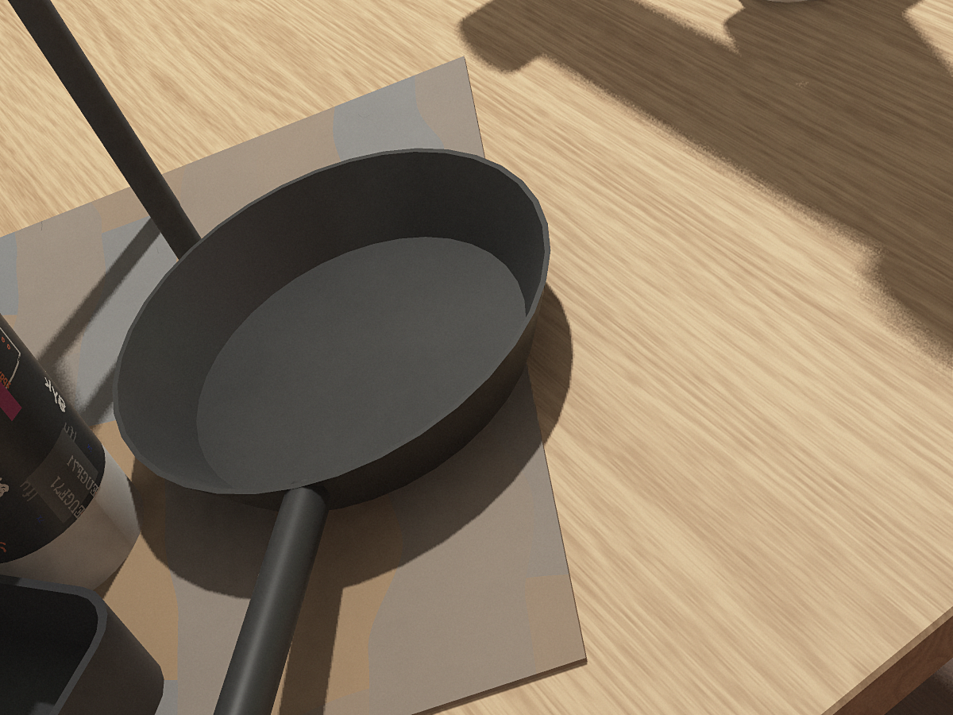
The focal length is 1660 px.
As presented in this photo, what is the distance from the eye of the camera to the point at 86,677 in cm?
71.3

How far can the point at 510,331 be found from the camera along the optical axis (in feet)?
2.748

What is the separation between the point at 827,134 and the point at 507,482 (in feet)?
0.851

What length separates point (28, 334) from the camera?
999mm

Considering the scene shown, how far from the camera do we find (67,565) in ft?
2.652

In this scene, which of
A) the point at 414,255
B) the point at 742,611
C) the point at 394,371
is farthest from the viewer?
the point at 414,255

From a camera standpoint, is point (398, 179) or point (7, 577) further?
point (398, 179)

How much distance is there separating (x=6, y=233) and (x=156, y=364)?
26.9cm

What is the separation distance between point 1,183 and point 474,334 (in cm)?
45.6

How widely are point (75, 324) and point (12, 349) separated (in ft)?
0.739

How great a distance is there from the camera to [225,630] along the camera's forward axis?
0.772 meters

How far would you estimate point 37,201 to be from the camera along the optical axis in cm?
111.0

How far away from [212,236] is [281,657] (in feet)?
1.041

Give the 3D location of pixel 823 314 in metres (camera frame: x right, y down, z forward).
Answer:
(0.162, -0.020, 0.777)

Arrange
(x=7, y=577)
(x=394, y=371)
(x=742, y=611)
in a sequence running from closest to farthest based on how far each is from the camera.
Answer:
(x=742, y=611), (x=7, y=577), (x=394, y=371)

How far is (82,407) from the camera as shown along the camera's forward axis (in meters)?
0.930

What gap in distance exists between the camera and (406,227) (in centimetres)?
92.1

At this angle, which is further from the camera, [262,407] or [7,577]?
[262,407]

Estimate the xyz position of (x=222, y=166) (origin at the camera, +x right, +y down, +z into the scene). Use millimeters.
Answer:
(-161, -121, 1052)

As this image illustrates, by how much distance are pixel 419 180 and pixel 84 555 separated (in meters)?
0.269

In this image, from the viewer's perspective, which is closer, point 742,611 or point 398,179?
point 742,611

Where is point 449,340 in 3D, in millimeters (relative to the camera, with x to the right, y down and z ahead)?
(-14, -9, 850)

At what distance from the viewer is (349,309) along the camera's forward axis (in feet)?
2.944
